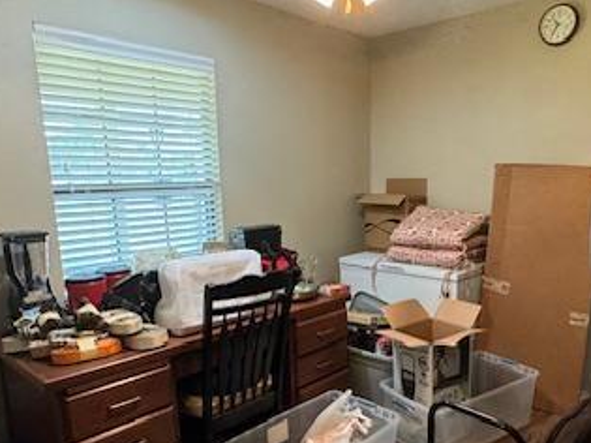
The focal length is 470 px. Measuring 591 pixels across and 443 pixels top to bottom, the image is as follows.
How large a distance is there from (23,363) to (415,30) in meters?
3.19

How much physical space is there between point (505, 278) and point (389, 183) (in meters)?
1.26

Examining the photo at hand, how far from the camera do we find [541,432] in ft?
7.88

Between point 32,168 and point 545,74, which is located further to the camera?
point 545,74

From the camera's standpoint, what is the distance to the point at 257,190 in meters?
3.15

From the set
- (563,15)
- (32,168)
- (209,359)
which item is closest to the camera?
(209,359)

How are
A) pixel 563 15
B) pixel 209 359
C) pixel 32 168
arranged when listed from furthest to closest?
pixel 563 15 → pixel 32 168 → pixel 209 359

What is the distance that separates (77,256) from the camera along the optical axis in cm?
246

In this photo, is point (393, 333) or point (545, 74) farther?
point (545, 74)

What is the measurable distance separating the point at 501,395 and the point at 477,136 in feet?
5.79

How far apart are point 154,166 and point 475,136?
2101 mm

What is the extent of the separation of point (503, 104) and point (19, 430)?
3.19m

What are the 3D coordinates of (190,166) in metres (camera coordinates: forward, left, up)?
(2.88, 0.58, 0.30)

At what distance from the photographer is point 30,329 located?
6.44 feet

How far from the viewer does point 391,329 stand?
7.98 ft

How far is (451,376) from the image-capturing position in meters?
2.32

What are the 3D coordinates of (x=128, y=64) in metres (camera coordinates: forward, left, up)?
(2.63, 0.82, 0.78)

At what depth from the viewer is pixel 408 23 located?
11.3 feet

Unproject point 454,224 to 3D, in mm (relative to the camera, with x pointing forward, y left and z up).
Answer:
(3049, -1079, -32)

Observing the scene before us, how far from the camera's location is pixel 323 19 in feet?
11.2

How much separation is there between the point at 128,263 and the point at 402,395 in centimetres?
161

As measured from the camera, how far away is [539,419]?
2.54m

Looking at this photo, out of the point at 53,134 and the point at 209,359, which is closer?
the point at 209,359
